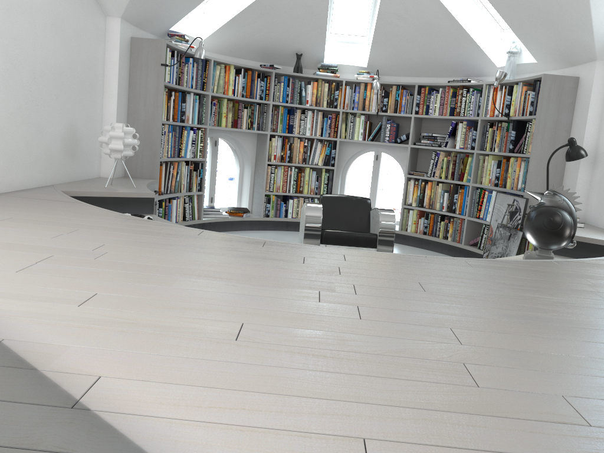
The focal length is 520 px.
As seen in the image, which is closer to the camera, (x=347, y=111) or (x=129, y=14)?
(x=129, y=14)

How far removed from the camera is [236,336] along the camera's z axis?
137cm

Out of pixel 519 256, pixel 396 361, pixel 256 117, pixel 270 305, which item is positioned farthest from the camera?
pixel 256 117

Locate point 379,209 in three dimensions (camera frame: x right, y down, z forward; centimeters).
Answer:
(71, -2, 480)

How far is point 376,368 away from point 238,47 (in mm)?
5788

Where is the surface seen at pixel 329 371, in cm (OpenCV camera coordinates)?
(6, 37, 121)

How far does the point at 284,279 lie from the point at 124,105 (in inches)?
147

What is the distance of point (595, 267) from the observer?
277 centimetres

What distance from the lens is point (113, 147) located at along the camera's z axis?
4159 mm

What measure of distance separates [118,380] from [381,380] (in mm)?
571

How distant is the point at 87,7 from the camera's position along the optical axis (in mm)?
4383

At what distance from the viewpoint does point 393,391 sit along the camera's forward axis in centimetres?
114

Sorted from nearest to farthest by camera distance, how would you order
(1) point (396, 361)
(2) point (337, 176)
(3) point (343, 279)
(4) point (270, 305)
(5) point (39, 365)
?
(5) point (39, 365) < (1) point (396, 361) < (4) point (270, 305) < (3) point (343, 279) < (2) point (337, 176)

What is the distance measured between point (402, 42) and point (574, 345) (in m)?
5.45

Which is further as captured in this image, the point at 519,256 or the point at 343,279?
the point at 519,256

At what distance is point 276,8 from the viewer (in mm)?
5961

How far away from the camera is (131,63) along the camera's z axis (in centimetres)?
511

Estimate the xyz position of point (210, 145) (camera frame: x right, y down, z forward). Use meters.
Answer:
(-2.72, -1.92, 15.49)

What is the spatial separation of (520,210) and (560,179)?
484mm

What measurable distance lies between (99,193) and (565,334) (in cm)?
334

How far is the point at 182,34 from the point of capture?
556cm

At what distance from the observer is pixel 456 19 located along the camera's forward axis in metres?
5.70
